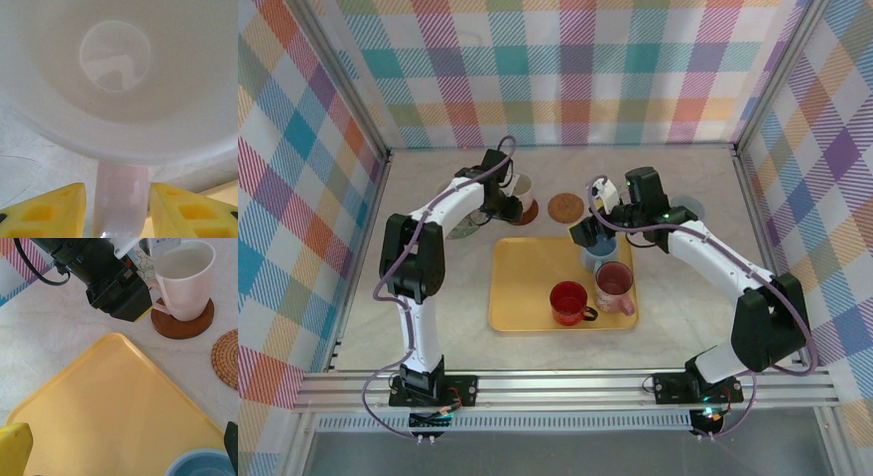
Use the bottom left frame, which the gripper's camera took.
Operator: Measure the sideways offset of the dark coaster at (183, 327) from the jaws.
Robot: The left/right gap between the gripper fingers and the dark coaster at (183, 327) measures 9.6 centimetres to the right.
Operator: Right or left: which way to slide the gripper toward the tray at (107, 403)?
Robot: In this image, the tray at (107, 403) sits on the gripper's left.
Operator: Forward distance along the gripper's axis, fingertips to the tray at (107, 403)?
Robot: The approach-axis offset between the TCP and the tray at (107, 403) is 18.4 centimetres.
